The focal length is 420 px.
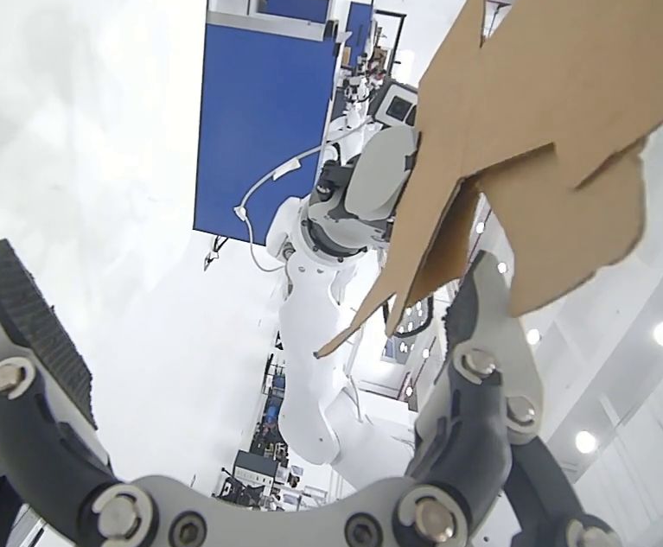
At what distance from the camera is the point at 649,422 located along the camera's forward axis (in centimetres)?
527.1

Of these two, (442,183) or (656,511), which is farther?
(656,511)

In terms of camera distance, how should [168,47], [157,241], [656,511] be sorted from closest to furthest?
[168,47]
[157,241]
[656,511]

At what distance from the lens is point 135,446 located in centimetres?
260.6

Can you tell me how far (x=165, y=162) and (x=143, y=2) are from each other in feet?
0.589

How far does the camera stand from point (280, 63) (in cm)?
99.0

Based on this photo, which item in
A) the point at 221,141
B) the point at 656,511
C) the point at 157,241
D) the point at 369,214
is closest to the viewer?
the point at 369,214

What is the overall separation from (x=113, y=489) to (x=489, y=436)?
6.5 centimetres

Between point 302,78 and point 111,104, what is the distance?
29.91 inches

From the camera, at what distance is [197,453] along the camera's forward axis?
412.3 centimetres

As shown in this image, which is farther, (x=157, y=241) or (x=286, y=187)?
(x=286, y=187)

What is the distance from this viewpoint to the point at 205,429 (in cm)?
421.3

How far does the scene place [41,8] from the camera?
23.2 centimetres

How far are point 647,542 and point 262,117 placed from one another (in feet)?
21.046

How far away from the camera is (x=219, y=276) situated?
3.552m

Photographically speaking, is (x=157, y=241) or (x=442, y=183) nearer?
(x=442, y=183)

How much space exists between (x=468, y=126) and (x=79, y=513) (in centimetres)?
17.4

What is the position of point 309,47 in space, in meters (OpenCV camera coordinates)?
(-0.049, -0.549, 0.965)

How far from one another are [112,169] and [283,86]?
76.0cm

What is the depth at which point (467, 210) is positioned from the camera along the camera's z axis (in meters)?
0.159

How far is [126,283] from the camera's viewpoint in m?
0.451

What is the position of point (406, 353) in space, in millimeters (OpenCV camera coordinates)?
(1329, 1431, 7744)

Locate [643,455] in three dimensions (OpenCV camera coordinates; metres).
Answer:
(3.666, 2.140, 5.241)
